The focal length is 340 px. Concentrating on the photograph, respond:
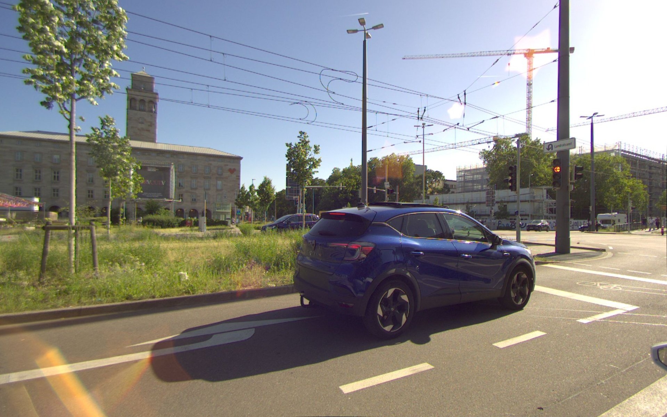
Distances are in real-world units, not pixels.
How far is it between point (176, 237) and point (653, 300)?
1567cm

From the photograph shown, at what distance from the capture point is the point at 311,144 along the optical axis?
67.3 feet

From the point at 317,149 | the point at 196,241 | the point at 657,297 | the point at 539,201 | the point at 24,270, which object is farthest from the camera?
the point at 539,201

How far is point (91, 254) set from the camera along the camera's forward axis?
19.8ft

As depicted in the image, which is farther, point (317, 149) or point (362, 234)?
point (317, 149)

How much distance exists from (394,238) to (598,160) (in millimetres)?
96681

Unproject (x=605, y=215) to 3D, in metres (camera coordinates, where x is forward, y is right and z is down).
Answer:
(56.31, 44.36, 0.76)

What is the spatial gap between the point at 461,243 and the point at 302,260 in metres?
2.27

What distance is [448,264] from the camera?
4.56 meters

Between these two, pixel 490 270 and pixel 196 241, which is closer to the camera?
pixel 490 270

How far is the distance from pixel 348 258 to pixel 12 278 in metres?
5.72

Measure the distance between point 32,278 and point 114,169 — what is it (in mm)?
11436

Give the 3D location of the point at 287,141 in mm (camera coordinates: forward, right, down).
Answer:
(20587, -2906, -4023)

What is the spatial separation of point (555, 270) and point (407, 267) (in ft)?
22.4

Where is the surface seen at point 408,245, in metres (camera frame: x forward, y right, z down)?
(4.26, 0.90, 0.41)

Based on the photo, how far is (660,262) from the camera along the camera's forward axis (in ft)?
34.5

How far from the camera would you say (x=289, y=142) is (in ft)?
68.6

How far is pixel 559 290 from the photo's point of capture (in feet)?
21.9

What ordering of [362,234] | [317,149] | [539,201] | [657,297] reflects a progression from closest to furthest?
[362,234] → [657,297] → [317,149] → [539,201]

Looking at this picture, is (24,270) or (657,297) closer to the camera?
(657,297)

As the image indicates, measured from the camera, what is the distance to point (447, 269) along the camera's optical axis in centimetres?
463

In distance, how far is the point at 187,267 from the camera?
6.75m

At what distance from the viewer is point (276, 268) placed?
7.67m
